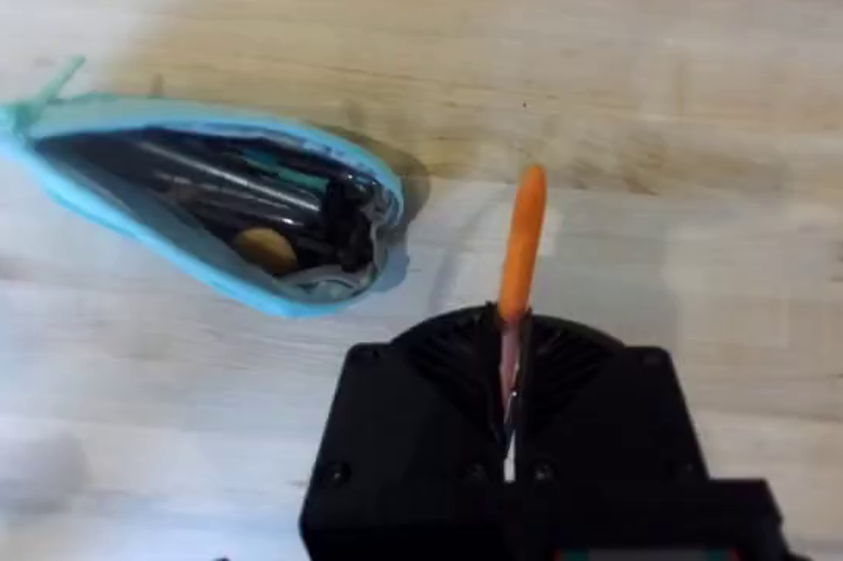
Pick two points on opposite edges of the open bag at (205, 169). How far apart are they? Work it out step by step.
Actual size: about 8.6 cm
Edges: (180, 266), (223, 106)
Size in pixels = sqrt((223 - 180)^2 + (266 - 106)^2) = 166 px
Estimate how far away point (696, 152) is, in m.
0.366
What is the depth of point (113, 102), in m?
0.292
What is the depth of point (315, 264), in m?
0.346
